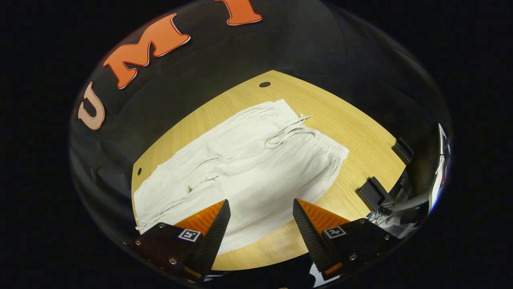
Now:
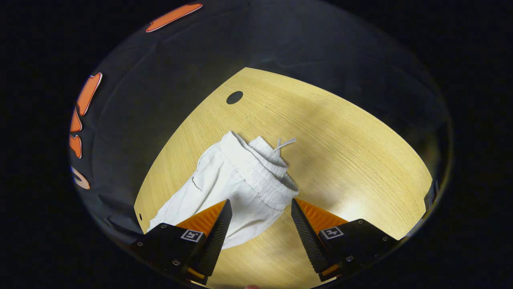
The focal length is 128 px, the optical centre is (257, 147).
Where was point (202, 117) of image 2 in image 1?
[240, 93]
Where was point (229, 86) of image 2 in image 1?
[261, 78]
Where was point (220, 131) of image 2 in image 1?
[256, 100]
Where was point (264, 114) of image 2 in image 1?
[285, 94]
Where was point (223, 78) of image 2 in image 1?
[257, 72]
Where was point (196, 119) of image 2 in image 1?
[234, 93]
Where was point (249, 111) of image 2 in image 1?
[276, 92]
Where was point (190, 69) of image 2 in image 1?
[239, 59]
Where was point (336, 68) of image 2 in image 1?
[337, 80]
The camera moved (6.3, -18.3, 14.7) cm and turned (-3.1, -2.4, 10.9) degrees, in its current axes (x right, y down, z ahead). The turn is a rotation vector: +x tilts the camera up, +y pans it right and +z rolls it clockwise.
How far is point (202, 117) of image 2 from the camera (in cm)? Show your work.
Same point in image 1: (240, 93)
Lens distortion: too large to triangulate
Estimated depth ≈ 37.7 cm
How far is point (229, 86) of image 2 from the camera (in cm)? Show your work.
Same point in image 1: (261, 78)
Lens distortion: too large to triangulate
Estimated depth ≈ 40.0 cm
